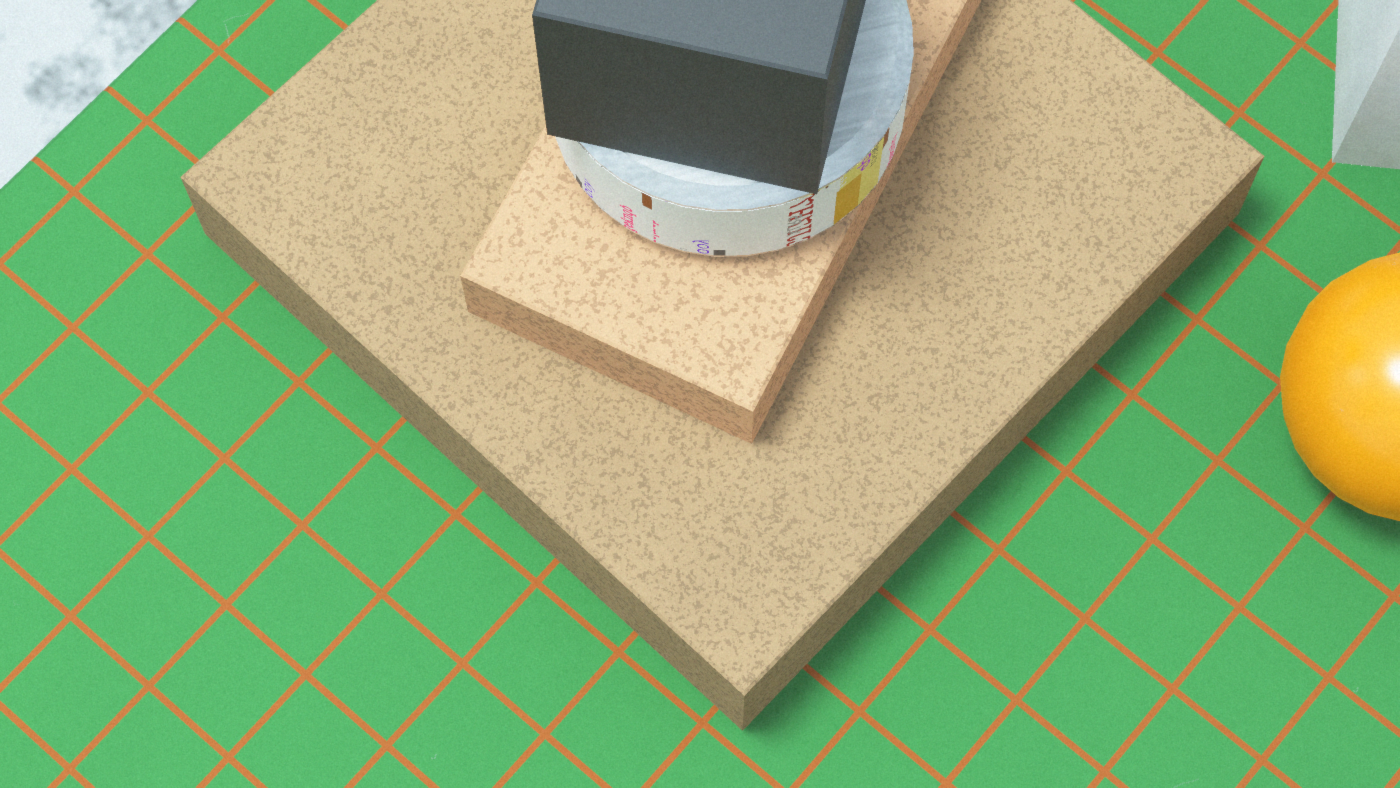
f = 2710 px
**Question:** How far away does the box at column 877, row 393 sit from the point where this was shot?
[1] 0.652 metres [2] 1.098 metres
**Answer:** [1] 0.652 metres

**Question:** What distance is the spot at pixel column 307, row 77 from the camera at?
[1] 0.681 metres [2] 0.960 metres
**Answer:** [1] 0.681 metres

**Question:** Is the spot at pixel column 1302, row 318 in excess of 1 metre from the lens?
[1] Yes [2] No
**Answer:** [2] No

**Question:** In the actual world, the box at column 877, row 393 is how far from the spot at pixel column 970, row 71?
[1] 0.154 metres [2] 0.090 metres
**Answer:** [2] 0.090 metres

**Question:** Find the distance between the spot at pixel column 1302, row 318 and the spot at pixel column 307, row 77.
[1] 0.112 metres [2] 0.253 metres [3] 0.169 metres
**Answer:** [2] 0.253 metres

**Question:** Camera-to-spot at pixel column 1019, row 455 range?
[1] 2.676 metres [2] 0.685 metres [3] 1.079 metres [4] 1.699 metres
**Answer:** [2] 0.685 metres

